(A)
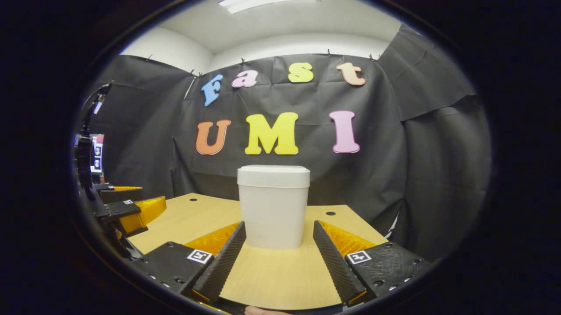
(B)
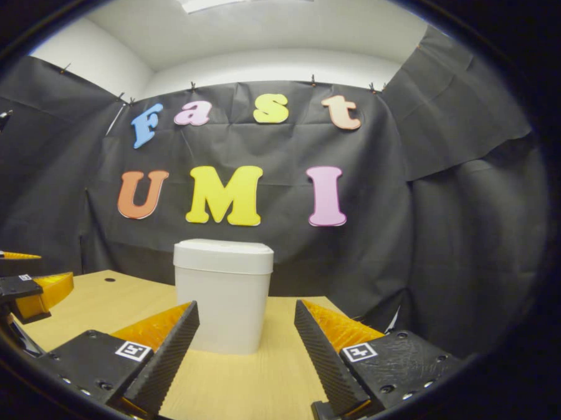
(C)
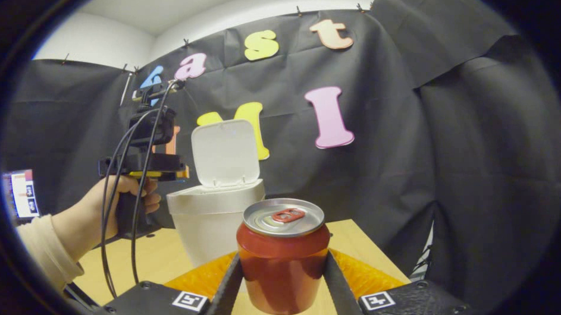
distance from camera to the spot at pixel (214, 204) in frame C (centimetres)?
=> 33.6
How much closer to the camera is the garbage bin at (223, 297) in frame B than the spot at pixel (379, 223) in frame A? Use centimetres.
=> 35.9
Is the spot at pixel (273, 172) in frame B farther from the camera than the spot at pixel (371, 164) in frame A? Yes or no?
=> Yes.
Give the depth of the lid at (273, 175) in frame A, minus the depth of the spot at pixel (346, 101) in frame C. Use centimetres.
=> -40.6
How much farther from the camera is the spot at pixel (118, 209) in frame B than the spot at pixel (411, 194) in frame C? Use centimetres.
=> 14.4
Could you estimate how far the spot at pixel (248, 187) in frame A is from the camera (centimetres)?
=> 35.7
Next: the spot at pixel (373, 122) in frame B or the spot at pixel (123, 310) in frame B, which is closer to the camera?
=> spot at pixel (123, 310) in frame B
